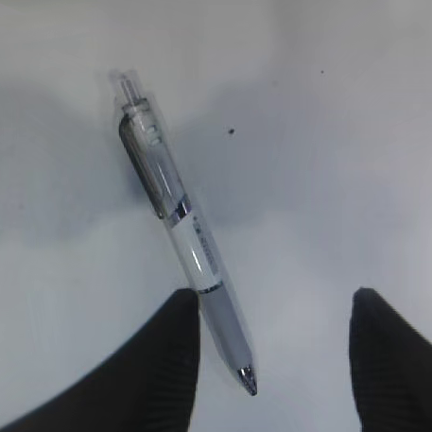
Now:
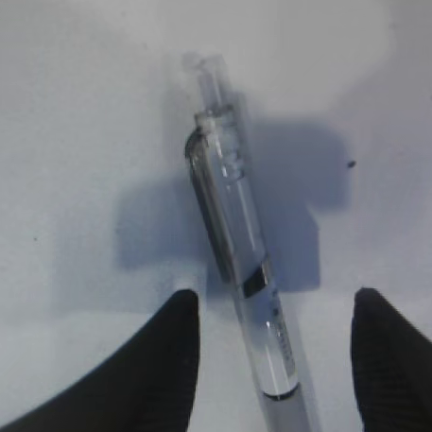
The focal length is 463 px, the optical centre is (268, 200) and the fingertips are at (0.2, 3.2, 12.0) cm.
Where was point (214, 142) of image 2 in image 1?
[137, 121]
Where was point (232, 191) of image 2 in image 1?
[154, 152]
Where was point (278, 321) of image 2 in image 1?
[200, 237]
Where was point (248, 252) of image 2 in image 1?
[172, 194]
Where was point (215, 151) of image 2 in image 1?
[139, 127]
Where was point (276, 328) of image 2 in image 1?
[200, 241]
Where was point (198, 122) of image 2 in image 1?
[125, 111]
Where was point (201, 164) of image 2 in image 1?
[132, 137]
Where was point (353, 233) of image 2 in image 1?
[239, 181]
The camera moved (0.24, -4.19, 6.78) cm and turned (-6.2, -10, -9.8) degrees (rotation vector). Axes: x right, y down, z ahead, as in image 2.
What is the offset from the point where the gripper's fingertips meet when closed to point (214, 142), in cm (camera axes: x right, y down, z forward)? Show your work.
In image 1: (137, 121)
Lens distortion: small
With the camera's turn undone = (137, 121) rotated by (6.2, 10, 9.8) degrees = (238, 57)
Shift in y = 57 − 142 = -85 px
Pixels from centre = 57 − 200 = -143 px
Depth = (focal length × move down − pixels from centre × move ahead) ÷ shift = (463 × (-4.19) − (-143) × 6.78) ÷ (-85) = (-1939.97 − (-969.54)) ÷ (-85) = -970.43 ÷ (-85) = 11.4 cm
Right of the camera = (x − centre x) × depth ÷ focal length = (214 − 268) × 11.4 ÷ 463 = -1.3 cm
Down from the camera = (y − centre y) × depth ÷ focal length = (142 − 200) × 11.4 ÷ 463 = -1.4 cm
From the fingertips = (right, down, depth) − fingertips = (-1.3, -1.4, 11.4) − (0.2, 3.2, 12.0) = (-1.5, -4.6, -0.6) cm
Is that point where the fingertips would close? no
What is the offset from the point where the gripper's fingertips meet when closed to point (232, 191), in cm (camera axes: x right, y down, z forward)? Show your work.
In image 1: (154, 152)
Lens distortion: small
With the camera's turn undone = (154, 152) rotated by (6.2, 10, 9.8) degrees = (249, 91)
Shift in y = 91 − 191 = -100 px
Pixels from centre = 91 − 200 = -109 px
Depth = (focal length × move down − pixels from centre × move ahead) ÷ shift = (463 × (-4.19) − (-109) × 6.78) ÷ (-100) = (-1939.97 − (-739.02)) ÷ (-100) = -1200.95 ÷ (-100) = 12.0 cm
Right of the camera = (x − centre x) × depth ÷ focal length = (232 − 268) × 12.0 ÷ 463 = -0.9 cm
Down from the camera = (y − centre y) × depth ÷ focal length = (191 − 200) × 12.0 ÷ 463 = -0.2 cm
From the fingertips = (right, down, depth) − fingertips = (-0.9, -0.2, 12.0) − (0.2, 3.2, 12.0) = (-1.1, -3.4, 0.0) cm
Is that point where the fingertips would close? no
